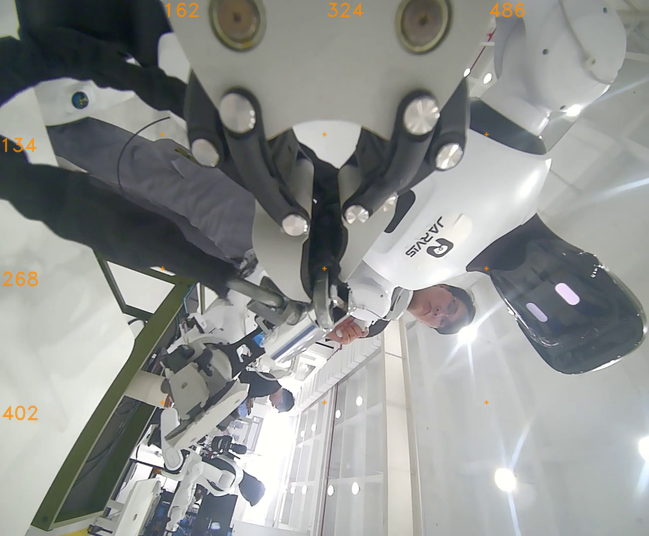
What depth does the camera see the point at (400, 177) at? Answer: Around 0.07 meters.
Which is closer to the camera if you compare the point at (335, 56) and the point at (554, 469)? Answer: The point at (335, 56).
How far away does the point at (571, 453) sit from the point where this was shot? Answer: Around 2.30 meters.
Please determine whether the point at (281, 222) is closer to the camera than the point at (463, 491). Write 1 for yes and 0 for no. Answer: 1
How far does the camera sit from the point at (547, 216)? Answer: Around 3.43 meters.
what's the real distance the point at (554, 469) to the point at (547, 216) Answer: Around 3.30 meters.
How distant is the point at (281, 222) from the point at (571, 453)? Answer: Around 3.95 meters.
